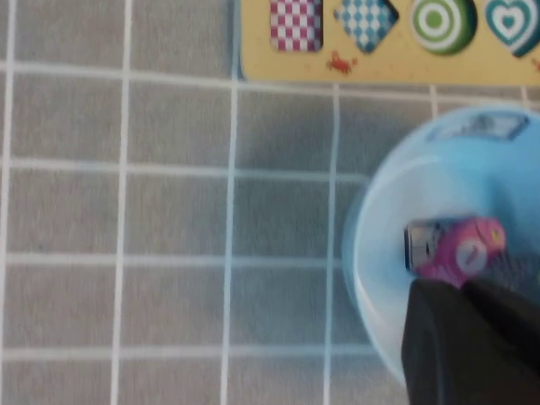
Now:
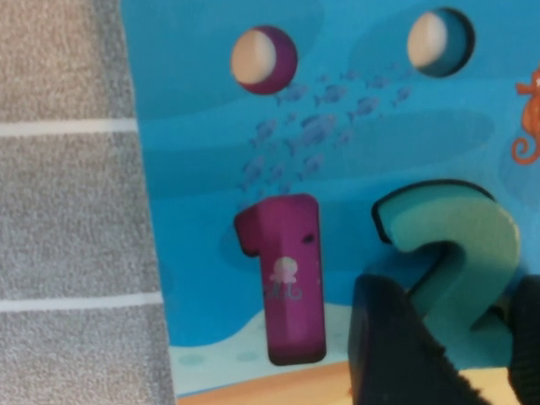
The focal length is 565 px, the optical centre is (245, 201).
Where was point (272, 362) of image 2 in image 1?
out of view
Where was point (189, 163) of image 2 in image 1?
out of view
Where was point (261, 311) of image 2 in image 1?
out of view
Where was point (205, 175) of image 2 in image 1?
out of view
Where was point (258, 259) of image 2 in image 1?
out of view
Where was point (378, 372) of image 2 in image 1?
on the gripper
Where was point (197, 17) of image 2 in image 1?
out of view
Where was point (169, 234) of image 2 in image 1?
out of view
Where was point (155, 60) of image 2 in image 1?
out of view
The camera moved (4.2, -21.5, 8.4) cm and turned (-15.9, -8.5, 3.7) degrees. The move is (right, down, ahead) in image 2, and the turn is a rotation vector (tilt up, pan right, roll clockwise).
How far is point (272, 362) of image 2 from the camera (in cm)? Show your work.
Match in image 1: out of view, so can't triangulate
Depth by eye ≈ 12.8 cm
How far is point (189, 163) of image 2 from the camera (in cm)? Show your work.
Match in image 1: out of view, so can't triangulate
Depth by eye ≈ 11.5 cm
